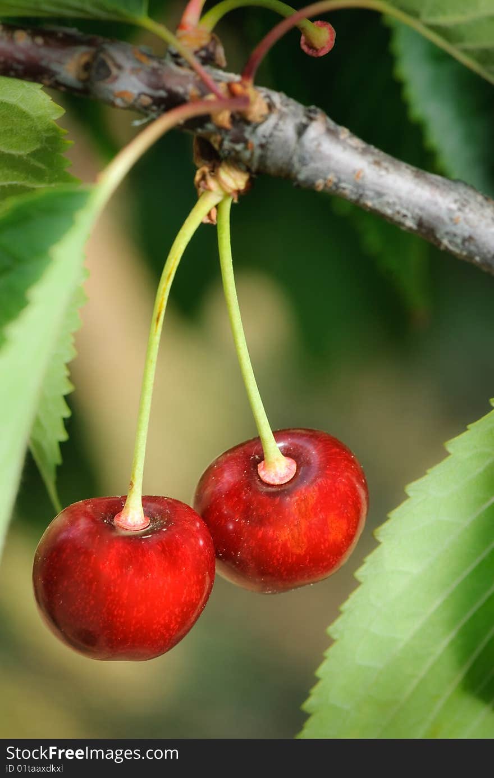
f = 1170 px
Q1. What's the depth to the green stem at (151, 355)?
1: 0.14 meters
2: 0.08 meters
A1. 1: 0.14 meters

Q2. How wide is the red cherry at (123, 578), for grasping purposes?
1: 0.04 meters
2: 0.07 meters
3: 0.02 meters
A2. 3: 0.02 meters

Q3. What size is the green stem at (151, 355) along its longest edge?
1: 0.02 meters
2: 0.04 meters
A3. 2: 0.04 meters

Q4. What's the span of the pair of cherries along its longest direction?
1: 0.04 meters
2: 0.14 meters
3: 0.08 meters
4: 0.03 meters
A4. 1: 0.04 meters

Q5. how far is the green stem at (151, 355) from the red cherry at (123, 578) in real life
[meters] Roughly is fine.
A5. 0.03 meters

